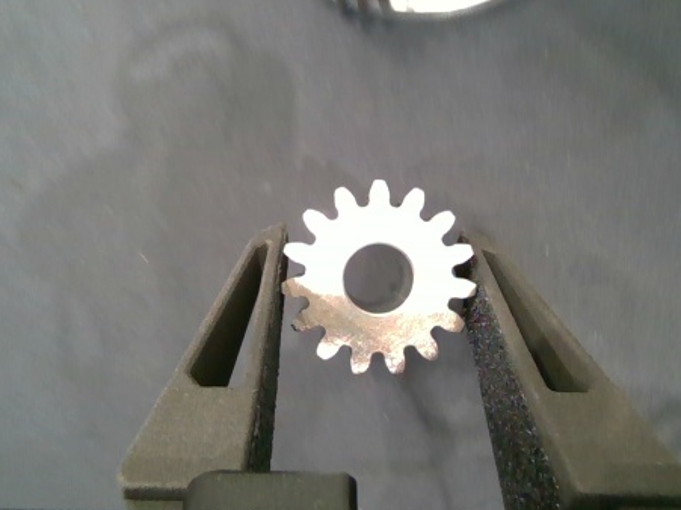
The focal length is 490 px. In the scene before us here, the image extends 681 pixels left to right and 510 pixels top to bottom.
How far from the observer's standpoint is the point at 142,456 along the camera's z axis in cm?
6.5

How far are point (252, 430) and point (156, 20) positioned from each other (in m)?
0.179

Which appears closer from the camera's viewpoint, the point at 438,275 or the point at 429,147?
the point at 438,275

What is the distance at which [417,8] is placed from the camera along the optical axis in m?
0.182

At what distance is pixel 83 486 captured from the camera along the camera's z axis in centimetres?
19.1

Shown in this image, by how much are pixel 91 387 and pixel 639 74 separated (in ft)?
0.789

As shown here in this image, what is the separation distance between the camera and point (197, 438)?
67 mm

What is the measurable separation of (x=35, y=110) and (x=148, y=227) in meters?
0.066

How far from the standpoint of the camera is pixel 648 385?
0.593 ft

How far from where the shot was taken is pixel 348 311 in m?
0.105

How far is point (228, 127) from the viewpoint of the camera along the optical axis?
0.189m

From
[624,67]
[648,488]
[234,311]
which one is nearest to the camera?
[648,488]

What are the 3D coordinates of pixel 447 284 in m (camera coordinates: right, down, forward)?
(0.023, 0.006, 0.106)

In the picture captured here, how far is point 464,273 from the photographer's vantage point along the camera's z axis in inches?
4.37

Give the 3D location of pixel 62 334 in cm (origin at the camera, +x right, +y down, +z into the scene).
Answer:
(-11.1, 3.2, 19.2)

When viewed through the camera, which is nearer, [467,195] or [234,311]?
[234,311]

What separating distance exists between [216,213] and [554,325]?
135mm
